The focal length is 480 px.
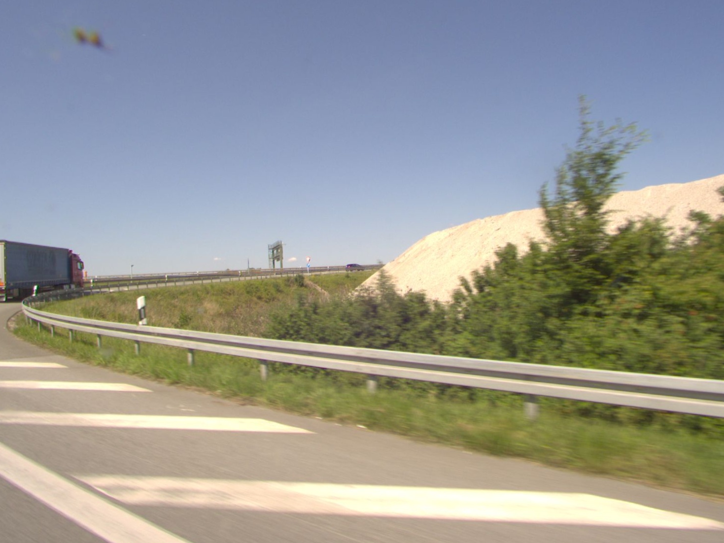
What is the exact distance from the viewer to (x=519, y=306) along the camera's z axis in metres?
9.19

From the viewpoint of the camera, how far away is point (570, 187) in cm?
845

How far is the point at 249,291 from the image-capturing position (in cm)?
6675

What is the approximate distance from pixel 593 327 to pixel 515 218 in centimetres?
3221

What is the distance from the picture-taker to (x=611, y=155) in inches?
318

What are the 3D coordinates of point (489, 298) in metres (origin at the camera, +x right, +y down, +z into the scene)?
(2.58, 0.52, 9.83)

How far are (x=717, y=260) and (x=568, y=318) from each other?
8.35 feet

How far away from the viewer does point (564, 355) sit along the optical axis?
25.8ft

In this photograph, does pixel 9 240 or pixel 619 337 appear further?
pixel 9 240

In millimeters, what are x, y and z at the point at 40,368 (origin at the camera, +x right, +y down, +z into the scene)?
(-5986, 1747, 8838)

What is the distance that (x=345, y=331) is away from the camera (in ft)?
30.7

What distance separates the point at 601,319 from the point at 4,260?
36.1 m

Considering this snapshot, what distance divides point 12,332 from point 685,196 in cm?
3259

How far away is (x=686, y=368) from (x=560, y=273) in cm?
233

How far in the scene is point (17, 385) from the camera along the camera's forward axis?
288 inches

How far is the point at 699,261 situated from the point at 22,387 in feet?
36.6

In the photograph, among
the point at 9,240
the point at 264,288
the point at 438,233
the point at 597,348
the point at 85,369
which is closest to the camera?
the point at 597,348

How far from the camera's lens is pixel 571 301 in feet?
27.7

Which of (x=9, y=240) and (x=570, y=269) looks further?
(x=9, y=240)

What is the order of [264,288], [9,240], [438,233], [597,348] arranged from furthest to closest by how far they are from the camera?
1. [264,288]
2. [438,233]
3. [9,240]
4. [597,348]

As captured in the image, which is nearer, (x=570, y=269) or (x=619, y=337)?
(x=619, y=337)

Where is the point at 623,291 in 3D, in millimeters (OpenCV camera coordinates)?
(4227, 314, 7919)

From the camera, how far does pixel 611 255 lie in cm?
811
